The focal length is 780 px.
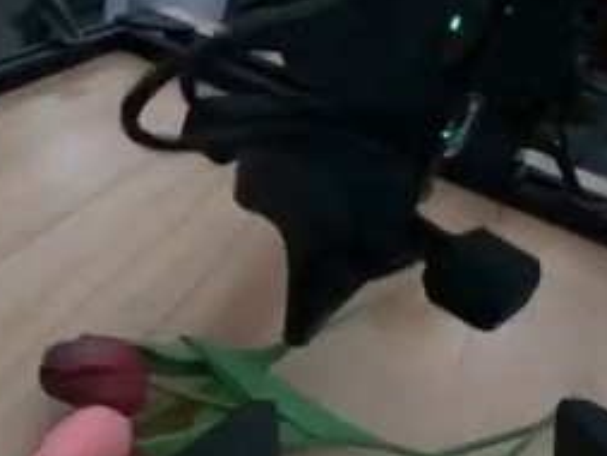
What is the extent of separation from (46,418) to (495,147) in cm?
47.3

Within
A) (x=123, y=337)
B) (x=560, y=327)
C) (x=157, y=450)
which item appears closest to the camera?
(x=157, y=450)

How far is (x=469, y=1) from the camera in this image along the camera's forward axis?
0.27m

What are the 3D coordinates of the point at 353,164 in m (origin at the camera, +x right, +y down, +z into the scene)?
(0.019, -0.023, 0.293)

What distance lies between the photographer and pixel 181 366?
389 millimetres

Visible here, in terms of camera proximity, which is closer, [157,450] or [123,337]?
[157,450]

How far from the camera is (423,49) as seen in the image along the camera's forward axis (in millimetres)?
261

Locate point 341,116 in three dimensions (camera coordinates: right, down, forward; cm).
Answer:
(1.4, -3.9, 28.3)

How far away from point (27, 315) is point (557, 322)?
35.2cm

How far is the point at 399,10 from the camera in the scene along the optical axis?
258 millimetres

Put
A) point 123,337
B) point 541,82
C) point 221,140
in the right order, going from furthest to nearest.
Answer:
point 541,82 > point 123,337 > point 221,140

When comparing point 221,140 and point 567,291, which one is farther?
point 567,291

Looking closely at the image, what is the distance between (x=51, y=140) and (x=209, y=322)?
215 millimetres

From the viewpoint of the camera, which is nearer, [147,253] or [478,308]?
[478,308]

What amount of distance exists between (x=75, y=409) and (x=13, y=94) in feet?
1.11

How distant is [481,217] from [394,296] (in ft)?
0.59

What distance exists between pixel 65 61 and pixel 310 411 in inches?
16.81

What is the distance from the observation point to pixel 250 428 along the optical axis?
0.09 m

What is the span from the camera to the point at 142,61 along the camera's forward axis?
2.453ft

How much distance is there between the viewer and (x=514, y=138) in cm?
68.5

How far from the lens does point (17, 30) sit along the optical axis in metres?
2.82

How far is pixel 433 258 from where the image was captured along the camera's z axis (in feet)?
1.09

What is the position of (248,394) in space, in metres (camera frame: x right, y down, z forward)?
(-0.027, 0.082, 0.377)
